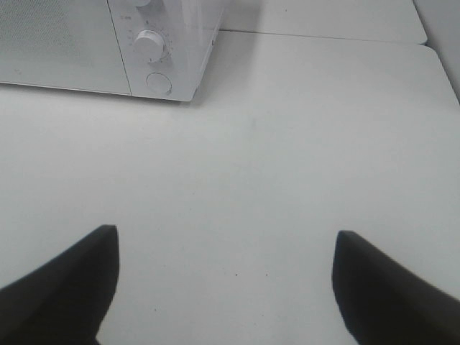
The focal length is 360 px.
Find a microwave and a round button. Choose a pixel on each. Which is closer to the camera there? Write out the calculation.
Microwave: at (138, 48), depth ≈ 45.7 cm
Round button: at (160, 84), depth ≈ 51.2 cm
Comparison: 45.7 < 51.2
Closer: microwave
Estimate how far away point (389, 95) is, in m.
0.556
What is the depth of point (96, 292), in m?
0.099
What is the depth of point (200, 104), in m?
0.546
